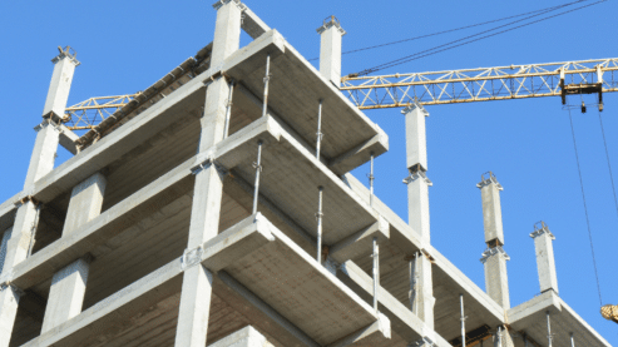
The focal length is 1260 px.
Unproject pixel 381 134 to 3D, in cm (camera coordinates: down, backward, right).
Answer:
(-122, -3951, 228)

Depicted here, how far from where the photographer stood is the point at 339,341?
35.3 meters

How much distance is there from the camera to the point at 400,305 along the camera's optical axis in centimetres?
3955

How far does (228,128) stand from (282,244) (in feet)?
22.9

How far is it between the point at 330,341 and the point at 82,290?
7.88 m

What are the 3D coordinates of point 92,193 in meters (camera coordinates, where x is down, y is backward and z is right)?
(0.65, -40.50, -6.98)

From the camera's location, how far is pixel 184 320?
31998 millimetres

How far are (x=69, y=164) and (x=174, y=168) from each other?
5145 millimetres

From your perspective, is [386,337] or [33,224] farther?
[33,224]

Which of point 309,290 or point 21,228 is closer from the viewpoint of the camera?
point 309,290

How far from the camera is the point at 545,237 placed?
47.3 m

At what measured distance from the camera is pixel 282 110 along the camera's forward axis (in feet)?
130

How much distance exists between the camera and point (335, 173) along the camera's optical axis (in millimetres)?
40250

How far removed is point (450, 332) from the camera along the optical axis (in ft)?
152

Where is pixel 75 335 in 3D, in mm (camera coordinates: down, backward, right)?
(4521, -35131, -6517)

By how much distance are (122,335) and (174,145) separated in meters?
7.37

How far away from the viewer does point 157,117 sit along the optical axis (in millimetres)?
39400

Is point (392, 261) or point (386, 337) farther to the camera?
point (392, 261)

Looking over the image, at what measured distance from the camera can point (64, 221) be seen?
138 feet

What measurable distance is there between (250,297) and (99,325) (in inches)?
171

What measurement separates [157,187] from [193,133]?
11.8 ft
